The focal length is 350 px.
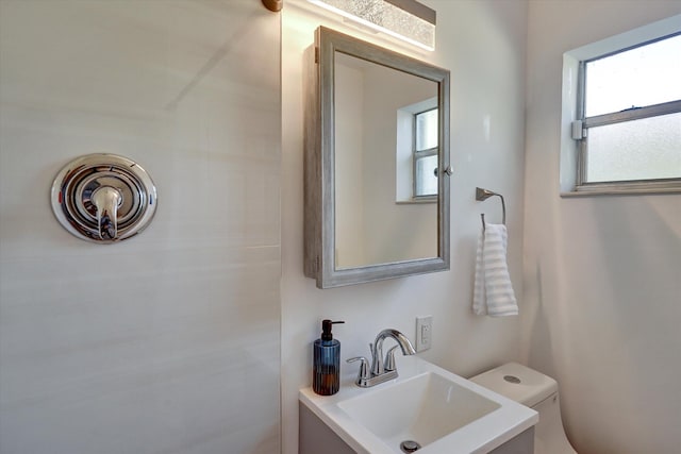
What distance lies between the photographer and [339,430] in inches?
31.0

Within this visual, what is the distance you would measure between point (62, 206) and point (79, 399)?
362mm

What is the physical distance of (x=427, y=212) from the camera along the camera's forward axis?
1.14m

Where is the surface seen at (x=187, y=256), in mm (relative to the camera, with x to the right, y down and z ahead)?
(-329, 64, 744)

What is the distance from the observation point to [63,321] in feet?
2.07

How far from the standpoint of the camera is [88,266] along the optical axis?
649 millimetres

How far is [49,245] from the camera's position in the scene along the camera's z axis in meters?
0.62

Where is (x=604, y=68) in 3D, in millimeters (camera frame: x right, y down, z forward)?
(1048, -629, 1368)

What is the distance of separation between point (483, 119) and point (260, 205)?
3.22ft

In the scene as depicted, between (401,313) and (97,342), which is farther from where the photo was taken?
(401,313)

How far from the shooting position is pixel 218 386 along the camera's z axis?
0.79 meters

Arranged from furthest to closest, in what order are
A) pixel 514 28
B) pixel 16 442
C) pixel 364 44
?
1. pixel 514 28
2. pixel 364 44
3. pixel 16 442

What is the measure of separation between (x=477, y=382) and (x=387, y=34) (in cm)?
124

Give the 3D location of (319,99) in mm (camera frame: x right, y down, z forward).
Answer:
(-52, -319, 862)

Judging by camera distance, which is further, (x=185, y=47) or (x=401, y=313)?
(x=401, y=313)

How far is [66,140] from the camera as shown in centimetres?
62

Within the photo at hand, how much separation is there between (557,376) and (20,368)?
1.73m

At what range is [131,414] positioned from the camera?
0.70 meters

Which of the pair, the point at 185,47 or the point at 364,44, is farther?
the point at 364,44

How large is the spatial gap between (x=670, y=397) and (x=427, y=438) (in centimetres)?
88

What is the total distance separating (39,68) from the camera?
0.60m

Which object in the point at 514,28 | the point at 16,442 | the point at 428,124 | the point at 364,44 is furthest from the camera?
the point at 514,28

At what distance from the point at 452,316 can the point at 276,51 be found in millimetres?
1056
